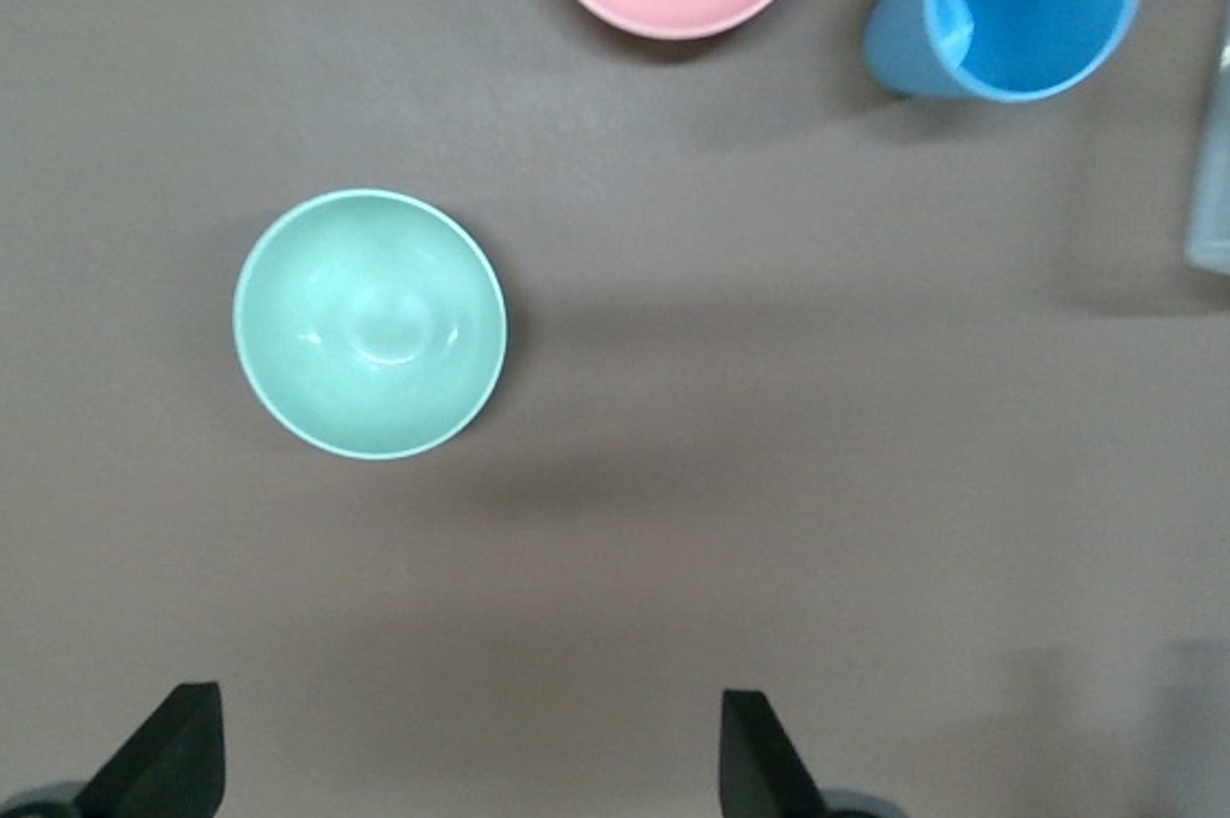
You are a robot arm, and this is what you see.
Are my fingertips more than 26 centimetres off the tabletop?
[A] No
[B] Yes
[B]
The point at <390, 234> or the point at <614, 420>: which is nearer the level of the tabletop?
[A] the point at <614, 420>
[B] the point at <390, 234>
[A]
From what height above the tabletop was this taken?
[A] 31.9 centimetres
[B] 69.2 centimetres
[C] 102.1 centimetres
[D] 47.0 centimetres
[D]
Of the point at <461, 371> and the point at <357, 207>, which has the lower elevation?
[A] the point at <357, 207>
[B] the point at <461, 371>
[B]
